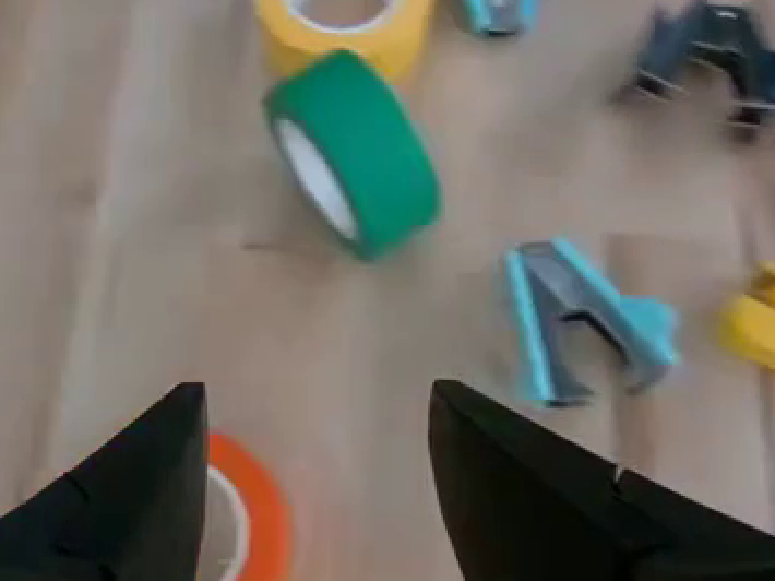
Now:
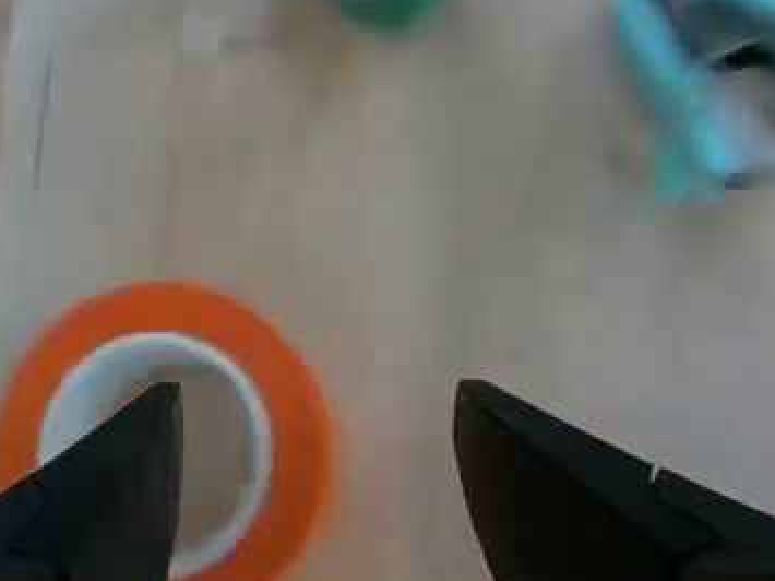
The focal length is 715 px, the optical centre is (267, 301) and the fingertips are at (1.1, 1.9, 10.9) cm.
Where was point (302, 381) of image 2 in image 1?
[273, 495]
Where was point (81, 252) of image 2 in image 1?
[133, 379]
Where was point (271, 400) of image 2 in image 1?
[250, 506]
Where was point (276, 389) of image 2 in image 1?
[254, 499]
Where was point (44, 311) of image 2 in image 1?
[104, 417]
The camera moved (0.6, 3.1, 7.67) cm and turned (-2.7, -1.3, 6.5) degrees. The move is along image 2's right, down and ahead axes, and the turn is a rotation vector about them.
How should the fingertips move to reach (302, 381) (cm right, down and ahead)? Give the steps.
In image 1: (273, 495)
Lens distortion: small
Without the rotation = (273, 495) rotated by (2.7, 1.3, -6.5) degrees = (309, 457)
Parallax in y = 457 - 381 = 76 px
Pixels from centre = 457 - 301 = 156 px
Depth = (focal length * move down - pixels from centre * move ahead) / parallax = (715 * 3.1 - 156 * 7.67) / 76 = (2216.5 - 1196.52) / 76 = 1019.98 / 76 = 13.4 cm
Right of the camera = (x - centre x) * depth / focal length = (302 - 267) * 13.4 / 715 = 0.7 cm
Down from the camera = (y - centre y) * depth / focal length = (381 - 301) * 13.4 / 715 = 1.5 cm
Offset = (right, down, depth) - fingertips = (0.7, 1.5, 13.4) - (1.1, 1.9, 10.9) = (-0.4, -0.4, 2.5) cm
Between the fingers? no
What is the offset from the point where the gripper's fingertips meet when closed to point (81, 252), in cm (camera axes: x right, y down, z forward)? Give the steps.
In image 1: (133, 379)
Lens distortion: small
Without the rotation = (133, 379) rotated by (2.7, 1.3, -6.5) degrees = (158, 358)
Parallax in y = 358 - 252 = 106 px
Pixels from centre = 358 - 301 = 57 px
Depth = (focal length * move down - pixels from centre * move ahead) / parallax = (715 * 3.1 - 57 * 7.67) / 106 = (2216.5 - 437.19) / 106 = 1779.31 / 106 = 16.8 cm
Right of the camera = (x - centre x) * depth / focal length = (81 - 267) * 16.8 / 715 = -4.4 cm
Down from the camera = (y - centre y) * depth / focal length = (252 - 301) * 16.8 / 715 = -1.2 cm
Offset = (right, down, depth) - fingertips = (-4.4, -1.2, 16.8) - (1.1, 1.9, 10.9) = (-5.5, -3.1, 5.9) cm
Between the fingers? no
